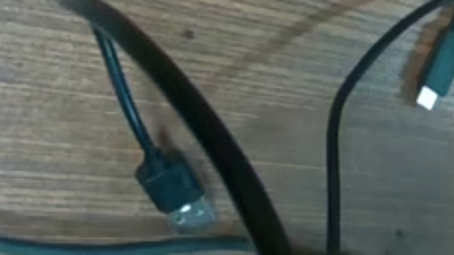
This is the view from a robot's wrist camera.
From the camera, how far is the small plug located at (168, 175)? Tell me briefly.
It's 18.7 centimetres away.
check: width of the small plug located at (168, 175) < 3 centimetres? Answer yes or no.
Yes.
